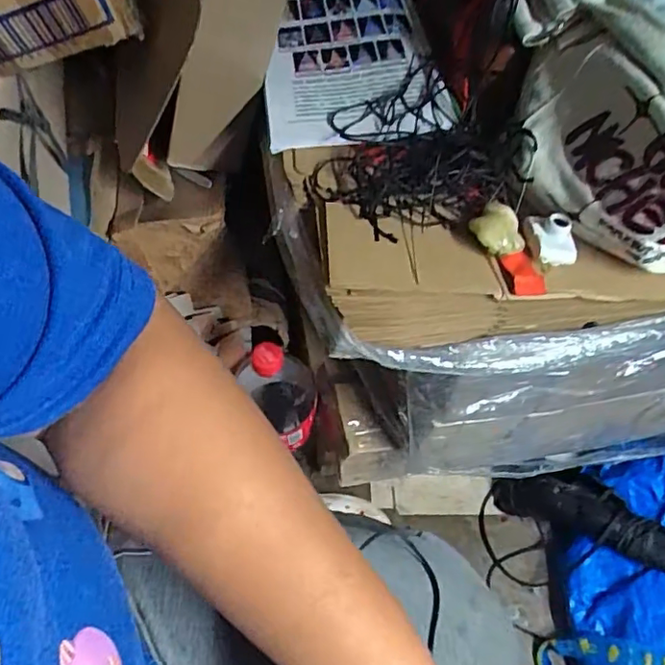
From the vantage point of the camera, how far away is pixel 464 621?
348 mm

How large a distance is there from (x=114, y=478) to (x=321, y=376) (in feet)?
1.429

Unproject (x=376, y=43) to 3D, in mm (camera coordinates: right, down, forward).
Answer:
(40, -264, 528)

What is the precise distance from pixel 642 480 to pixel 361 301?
1.744 feet

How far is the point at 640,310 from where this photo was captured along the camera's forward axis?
45.0 centimetres

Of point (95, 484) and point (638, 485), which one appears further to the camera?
point (638, 485)

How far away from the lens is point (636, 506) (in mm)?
721

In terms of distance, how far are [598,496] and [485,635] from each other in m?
0.430

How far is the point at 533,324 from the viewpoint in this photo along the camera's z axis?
438mm

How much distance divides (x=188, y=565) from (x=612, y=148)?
0.373 metres

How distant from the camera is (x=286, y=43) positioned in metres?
0.525

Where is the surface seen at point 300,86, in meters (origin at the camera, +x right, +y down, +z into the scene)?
(-0.028, -0.216, 0.507)

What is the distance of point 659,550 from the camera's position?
26.52 inches

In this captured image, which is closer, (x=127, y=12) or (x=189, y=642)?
(x=189, y=642)

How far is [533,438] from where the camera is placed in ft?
1.923

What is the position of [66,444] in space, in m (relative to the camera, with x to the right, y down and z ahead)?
(-0.109, 0.046, 0.238)

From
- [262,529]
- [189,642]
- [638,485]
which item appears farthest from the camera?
[638,485]

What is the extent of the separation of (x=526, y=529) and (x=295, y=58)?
649mm

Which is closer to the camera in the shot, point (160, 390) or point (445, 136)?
point (160, 390)

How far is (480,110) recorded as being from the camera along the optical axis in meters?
0.469

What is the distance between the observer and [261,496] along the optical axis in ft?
0.776

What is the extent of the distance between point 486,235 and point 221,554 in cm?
29.6

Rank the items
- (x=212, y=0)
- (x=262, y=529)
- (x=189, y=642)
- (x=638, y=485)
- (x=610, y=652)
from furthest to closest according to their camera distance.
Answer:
1. (x=638, y=485)
2. (x=610, y=652)
3. (x=212, y=0)
4. (x=189, y=642)
5. (x=262, y=529)
